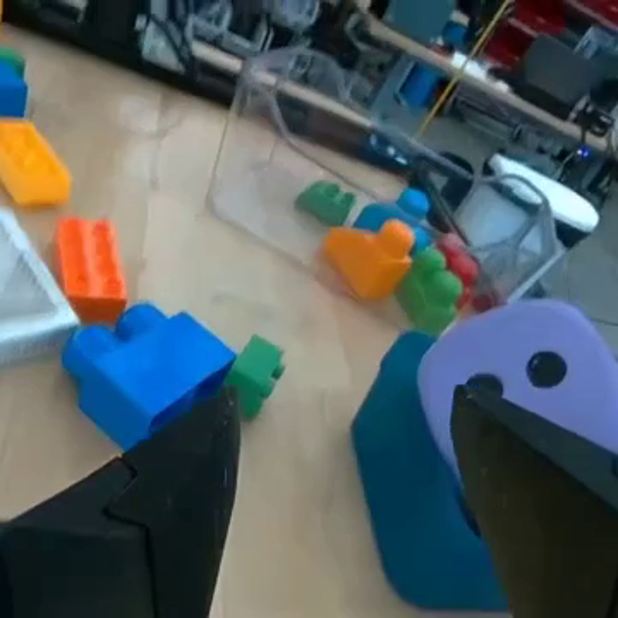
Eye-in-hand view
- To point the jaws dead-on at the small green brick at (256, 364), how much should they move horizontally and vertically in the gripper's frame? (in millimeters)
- It's 29 millimeters to the left and 69 millimeters down.
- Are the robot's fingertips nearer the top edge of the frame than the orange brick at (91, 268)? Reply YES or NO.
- NO.
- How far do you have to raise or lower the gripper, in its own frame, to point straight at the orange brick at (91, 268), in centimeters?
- The up/down move of the end effector in its own frame that lines it up with the orange brick at (91, 268) is 2.7 centimeters down.
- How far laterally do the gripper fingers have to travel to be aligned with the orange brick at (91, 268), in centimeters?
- Approximately 11.8 centimeters to the left.
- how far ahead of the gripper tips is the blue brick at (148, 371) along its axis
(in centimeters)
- 12.8 centimeters from the fingertips.
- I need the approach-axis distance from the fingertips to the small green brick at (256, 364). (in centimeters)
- Roughly 15.9 centimeters.
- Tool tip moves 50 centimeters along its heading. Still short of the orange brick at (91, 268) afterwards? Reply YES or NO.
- NO.
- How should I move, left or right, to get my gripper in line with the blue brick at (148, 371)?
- Pretty sure it's left.
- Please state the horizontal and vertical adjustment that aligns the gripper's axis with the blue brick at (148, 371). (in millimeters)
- To center the blue brick at (148, 371) on the tool axis, the gripper moves 75 millimeters to the left and 57 millimeters down.
